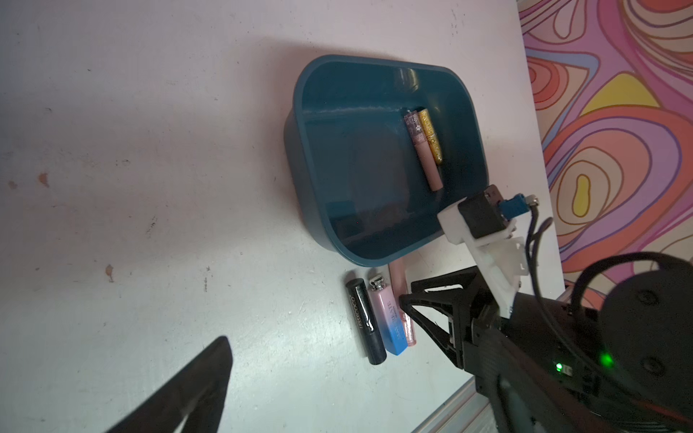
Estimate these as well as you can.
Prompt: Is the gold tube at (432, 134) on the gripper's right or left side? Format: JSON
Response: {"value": "right"}

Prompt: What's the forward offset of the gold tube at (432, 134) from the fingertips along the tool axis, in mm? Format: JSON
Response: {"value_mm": 275}

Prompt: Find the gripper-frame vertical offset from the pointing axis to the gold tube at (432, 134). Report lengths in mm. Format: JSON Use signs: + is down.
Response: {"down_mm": -29}

